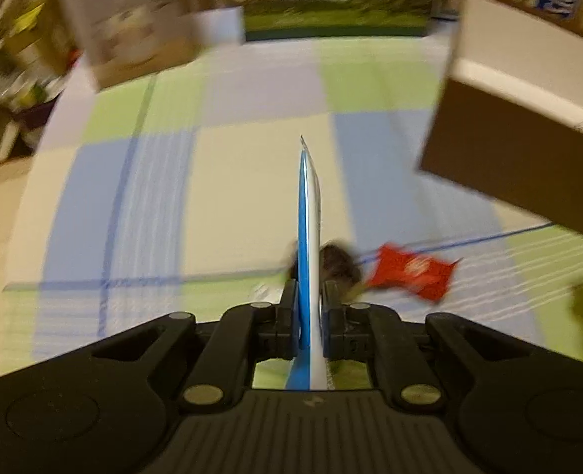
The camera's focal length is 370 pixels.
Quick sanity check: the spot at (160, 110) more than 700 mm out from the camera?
No.

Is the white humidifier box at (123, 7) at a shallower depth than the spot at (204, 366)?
No.

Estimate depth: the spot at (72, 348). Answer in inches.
10.5 in.

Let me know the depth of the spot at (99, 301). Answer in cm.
28.9 cm.

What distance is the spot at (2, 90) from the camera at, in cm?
70.3 cm.

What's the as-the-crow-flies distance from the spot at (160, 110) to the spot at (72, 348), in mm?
278 mm.

